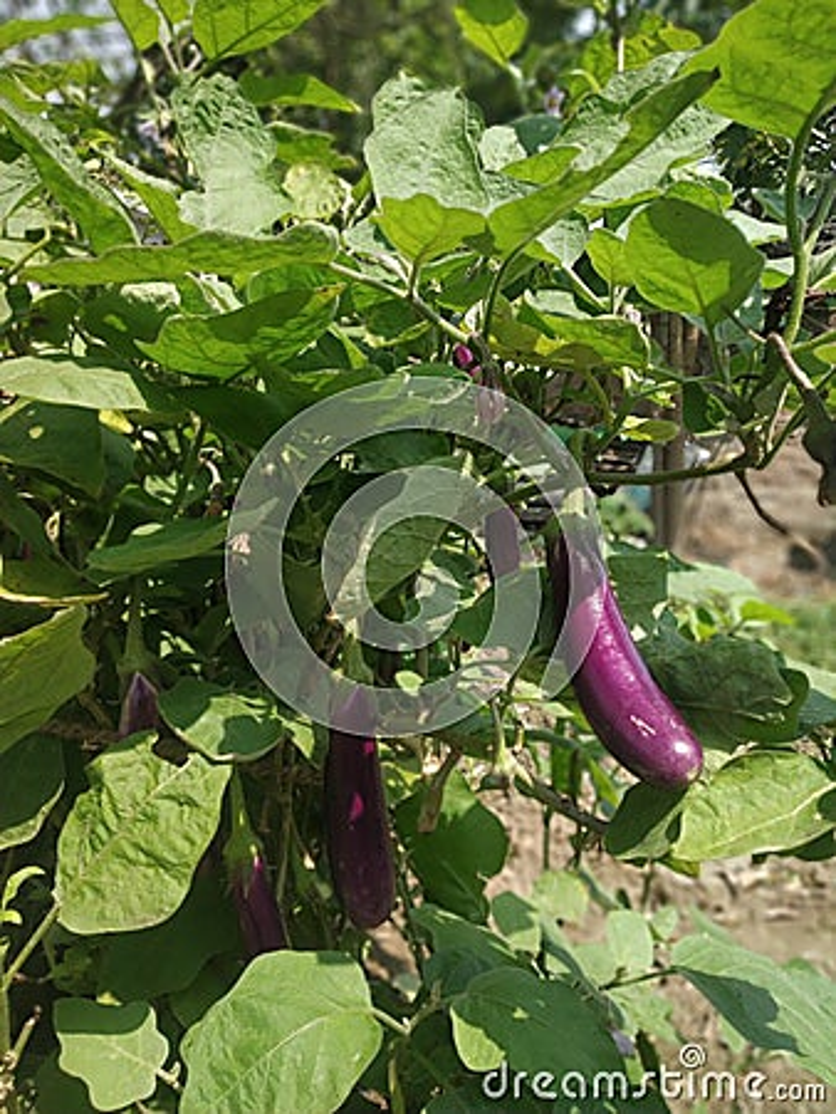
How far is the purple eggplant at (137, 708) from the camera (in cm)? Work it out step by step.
Opposite edges: (139, 671), (139, 733)
Physical size ≈ 2.6 cm
Size in the image = 733 - 671 = 62 px
Focal length ≈ 1350 px
Depth = focal length * physical size / size in the image = 1350 * 2.6 / 62 = 56.6 cm
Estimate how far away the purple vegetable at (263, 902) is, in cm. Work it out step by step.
Opposite edges: (252, 852), (279, 950)
Physical size ≈ 4.5 cm
Size in the image = sqrt((279 - 252)^2 + (950 - 852)^2) = 102 px
Depth = focal length * physical size / size in the image = 1350 * 4.5 / 102 = 59.6 cm
